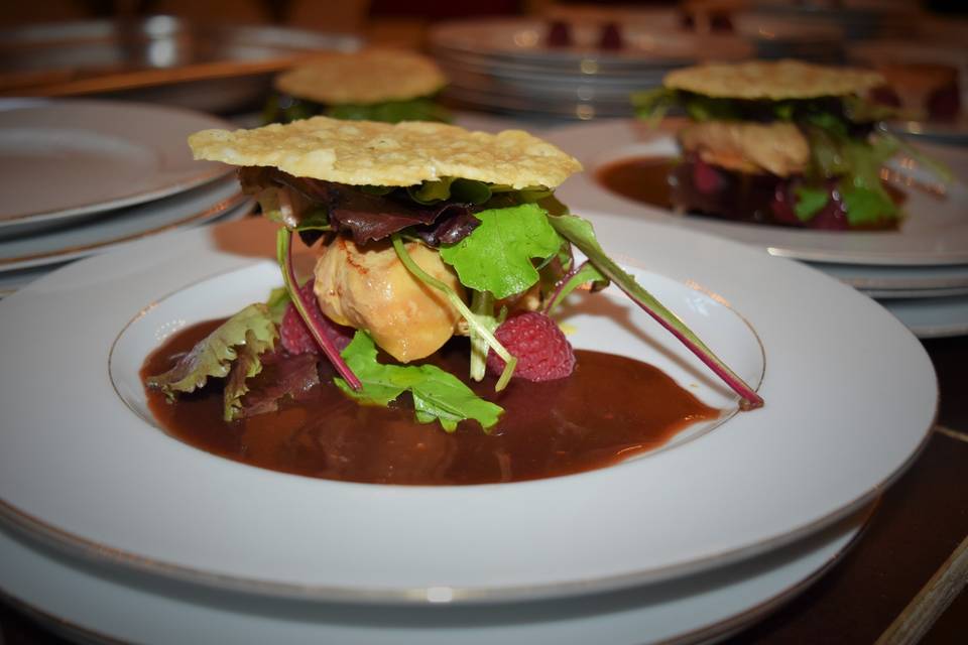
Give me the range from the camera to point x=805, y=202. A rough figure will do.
64 centimeters.
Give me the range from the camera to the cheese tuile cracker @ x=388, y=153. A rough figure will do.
44 centimeters.
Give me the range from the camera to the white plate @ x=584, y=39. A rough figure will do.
113 centimeters.
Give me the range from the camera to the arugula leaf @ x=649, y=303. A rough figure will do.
45 centimeters.
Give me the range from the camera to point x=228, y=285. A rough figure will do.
52 centimeters.
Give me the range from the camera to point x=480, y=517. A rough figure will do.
36 centimeters.
